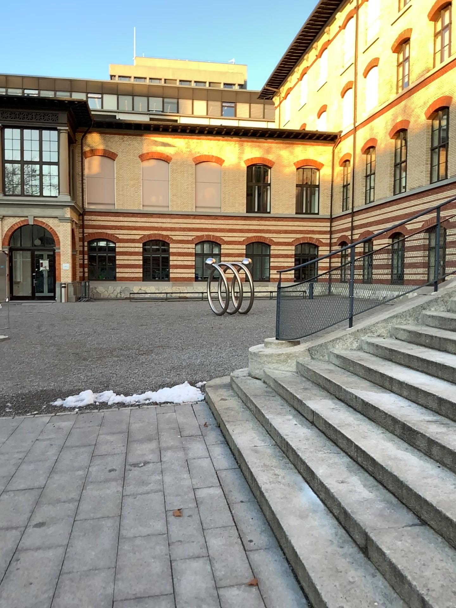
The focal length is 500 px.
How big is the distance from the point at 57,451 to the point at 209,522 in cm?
175

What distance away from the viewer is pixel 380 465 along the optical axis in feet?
10.3

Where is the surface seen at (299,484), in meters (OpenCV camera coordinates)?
(0.49, 1.28, 3.44)

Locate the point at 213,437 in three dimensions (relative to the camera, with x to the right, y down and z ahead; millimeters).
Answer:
(-124, 1299, 4688)

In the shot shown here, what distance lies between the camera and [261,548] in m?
2.91

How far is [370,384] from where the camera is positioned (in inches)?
177

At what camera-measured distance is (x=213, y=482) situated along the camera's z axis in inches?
150

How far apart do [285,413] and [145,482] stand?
4.61 ft

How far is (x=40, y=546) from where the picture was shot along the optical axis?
300cm

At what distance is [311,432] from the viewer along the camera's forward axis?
13.1ft

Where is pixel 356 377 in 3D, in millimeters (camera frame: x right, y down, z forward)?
(1227, 763, 4789)

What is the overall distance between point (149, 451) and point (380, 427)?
196 cm

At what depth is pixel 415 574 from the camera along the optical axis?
2.19 meters

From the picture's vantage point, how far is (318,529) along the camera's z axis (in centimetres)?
283

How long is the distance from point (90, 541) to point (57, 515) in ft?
1.41

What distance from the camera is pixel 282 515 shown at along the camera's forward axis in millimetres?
3043
